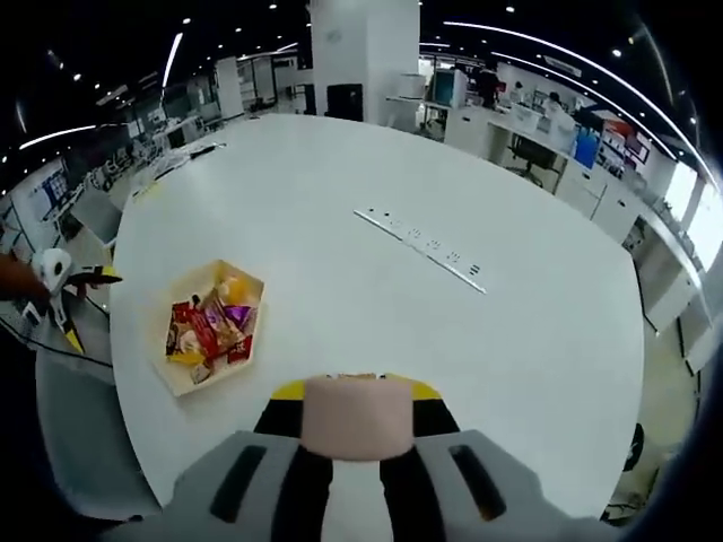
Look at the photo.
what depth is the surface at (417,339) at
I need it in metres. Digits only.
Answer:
0.290
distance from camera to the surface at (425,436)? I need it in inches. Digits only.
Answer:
2.5
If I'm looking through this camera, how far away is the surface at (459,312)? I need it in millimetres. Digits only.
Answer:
314
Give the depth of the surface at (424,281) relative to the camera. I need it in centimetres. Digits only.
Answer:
35.3
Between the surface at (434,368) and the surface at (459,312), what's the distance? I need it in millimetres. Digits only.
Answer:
95
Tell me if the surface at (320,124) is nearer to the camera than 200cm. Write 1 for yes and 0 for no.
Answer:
1
